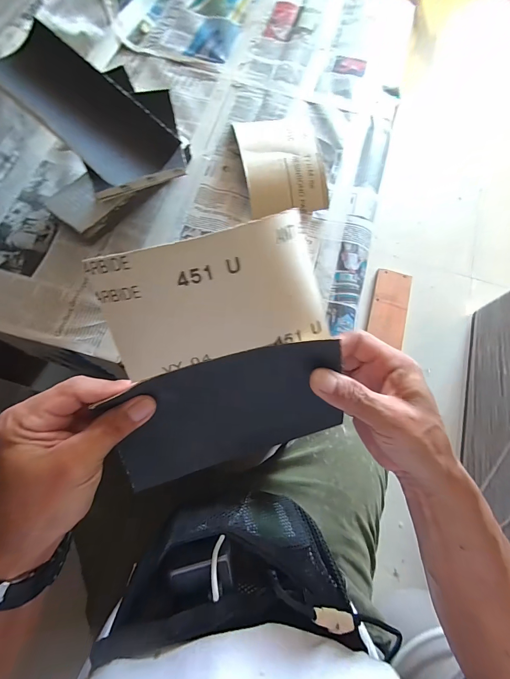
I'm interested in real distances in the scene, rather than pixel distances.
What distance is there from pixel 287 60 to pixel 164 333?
55.3cm

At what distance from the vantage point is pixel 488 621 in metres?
0.252

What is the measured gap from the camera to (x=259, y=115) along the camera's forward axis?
0.476 metres

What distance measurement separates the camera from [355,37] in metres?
0.536

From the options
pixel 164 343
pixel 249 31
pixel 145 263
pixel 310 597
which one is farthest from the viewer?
pixel 249 31

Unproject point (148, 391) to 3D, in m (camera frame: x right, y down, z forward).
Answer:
(-0.083, 0.041, 0.245)

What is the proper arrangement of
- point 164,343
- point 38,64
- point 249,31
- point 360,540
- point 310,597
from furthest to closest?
1. point 249,31
2. point 360,540
3. point 38,64
4. point 310,597
5. point 164,343

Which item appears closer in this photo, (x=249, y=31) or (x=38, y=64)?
(x=38, y=64)

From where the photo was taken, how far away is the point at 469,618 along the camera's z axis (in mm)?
261

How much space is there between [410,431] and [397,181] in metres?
1.179

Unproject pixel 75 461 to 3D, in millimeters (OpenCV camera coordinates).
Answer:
(-118, 81, 205)

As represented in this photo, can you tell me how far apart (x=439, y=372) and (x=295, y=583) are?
761mm

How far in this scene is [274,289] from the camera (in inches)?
8.69

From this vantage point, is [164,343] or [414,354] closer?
[164,343]

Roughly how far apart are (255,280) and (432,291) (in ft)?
2.964

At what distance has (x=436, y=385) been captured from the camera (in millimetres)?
855

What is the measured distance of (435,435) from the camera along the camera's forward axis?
232mm

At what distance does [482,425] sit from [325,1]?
0.938 meters

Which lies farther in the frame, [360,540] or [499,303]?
[499,303]

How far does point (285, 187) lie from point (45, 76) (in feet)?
0.965

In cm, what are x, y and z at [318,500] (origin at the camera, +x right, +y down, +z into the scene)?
(9.6, 24.2, 47.1)

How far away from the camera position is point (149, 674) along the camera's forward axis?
0.214 metres

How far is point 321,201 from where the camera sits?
16.29 inches
